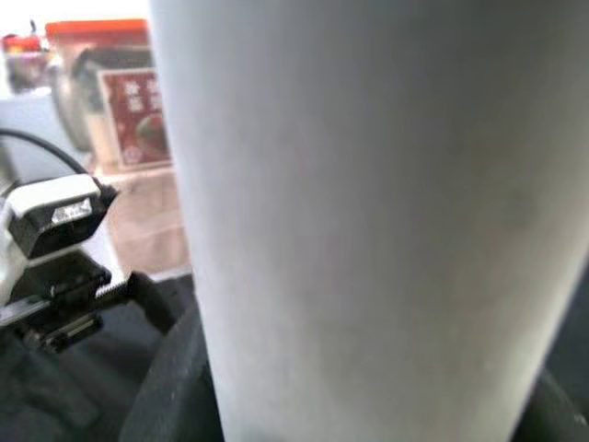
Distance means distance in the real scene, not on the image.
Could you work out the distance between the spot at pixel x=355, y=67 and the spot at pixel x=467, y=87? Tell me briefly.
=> Approximately 1.2 cm.
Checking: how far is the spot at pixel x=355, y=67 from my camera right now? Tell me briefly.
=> Close to 3.9 cm.
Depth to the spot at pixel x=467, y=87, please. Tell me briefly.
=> Maybe 3.8 cm.
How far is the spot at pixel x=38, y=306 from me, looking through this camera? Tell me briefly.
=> 26.2 cm or so.
